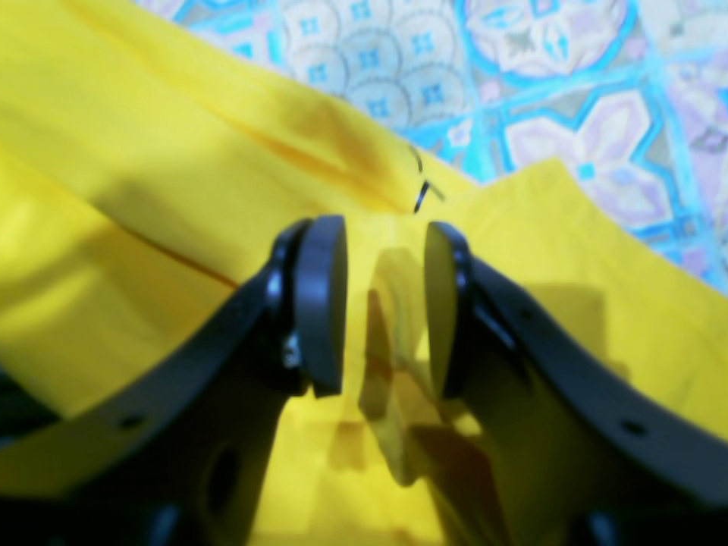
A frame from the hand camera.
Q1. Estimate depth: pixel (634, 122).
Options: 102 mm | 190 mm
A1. 190 mm

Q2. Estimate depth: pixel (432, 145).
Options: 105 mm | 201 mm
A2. 201 mm

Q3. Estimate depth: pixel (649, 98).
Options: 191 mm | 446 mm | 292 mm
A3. 191 mm

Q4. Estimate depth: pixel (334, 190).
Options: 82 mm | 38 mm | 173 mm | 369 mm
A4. 173 mm

